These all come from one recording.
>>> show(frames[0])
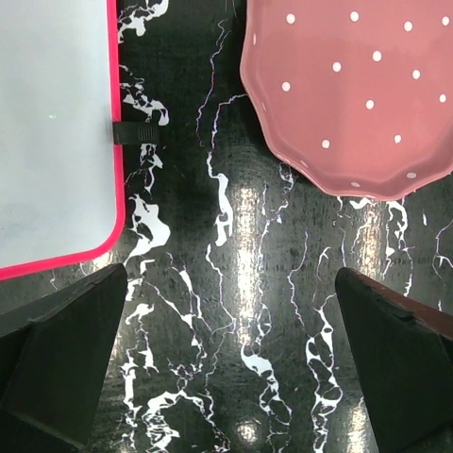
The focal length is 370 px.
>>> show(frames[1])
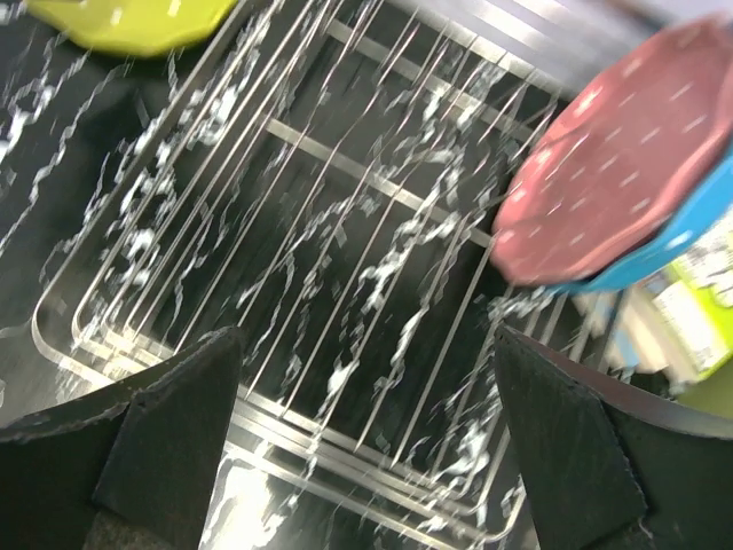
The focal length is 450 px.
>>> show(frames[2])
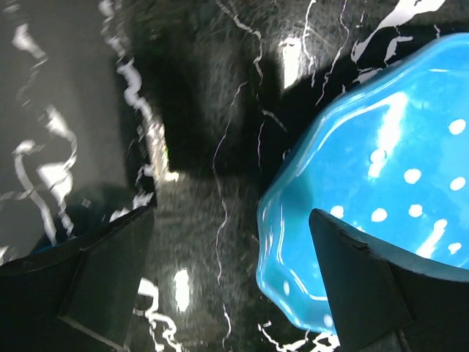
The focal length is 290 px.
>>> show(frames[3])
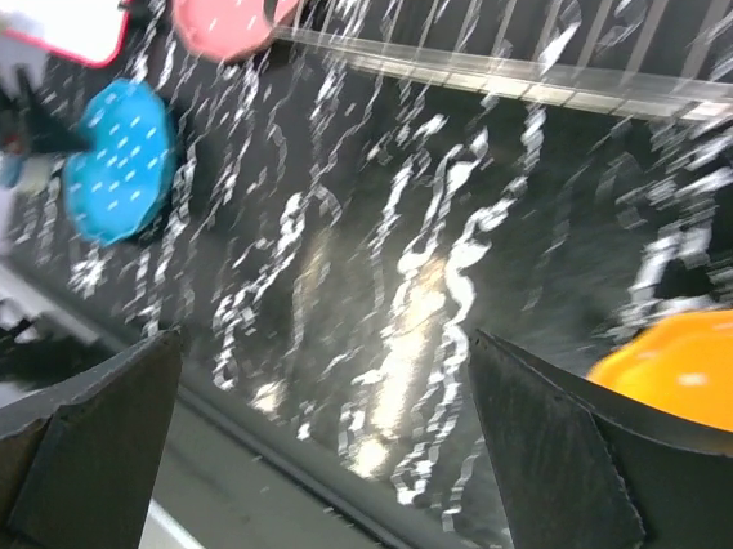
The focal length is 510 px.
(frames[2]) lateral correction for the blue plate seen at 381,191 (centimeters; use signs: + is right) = 8.2
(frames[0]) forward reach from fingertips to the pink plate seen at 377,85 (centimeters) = 16.6
